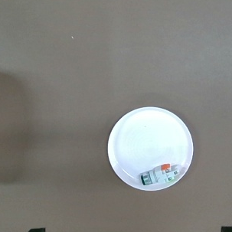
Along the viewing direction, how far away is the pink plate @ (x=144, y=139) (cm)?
65.3cm
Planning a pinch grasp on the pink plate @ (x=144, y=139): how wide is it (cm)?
18.6cm
